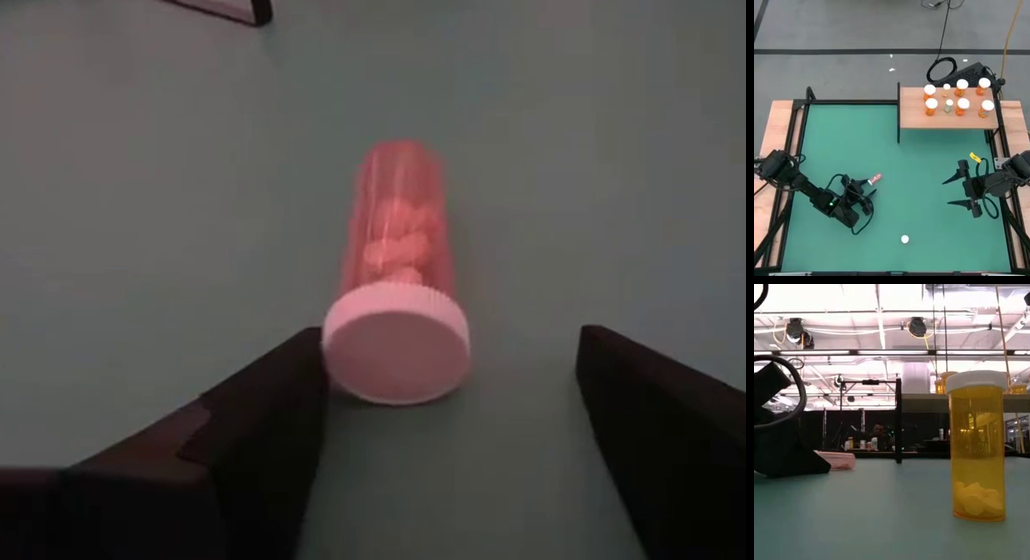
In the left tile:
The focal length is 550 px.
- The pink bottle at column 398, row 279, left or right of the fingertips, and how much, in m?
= 0.011 left
